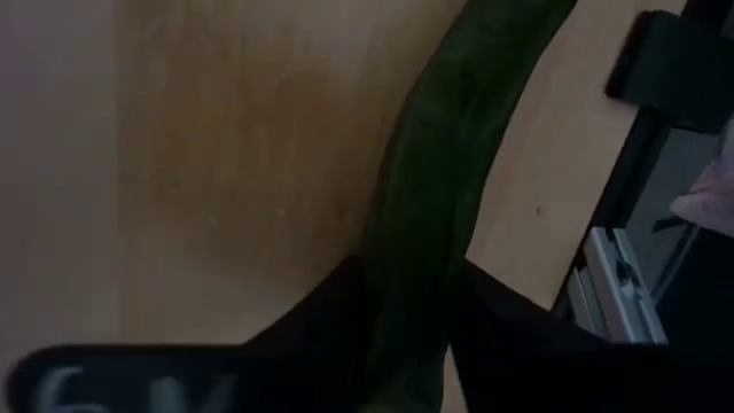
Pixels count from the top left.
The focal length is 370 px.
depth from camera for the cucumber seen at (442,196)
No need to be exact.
4 inches.
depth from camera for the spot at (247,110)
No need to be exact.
3 inches.
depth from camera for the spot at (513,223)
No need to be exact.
5 inches.
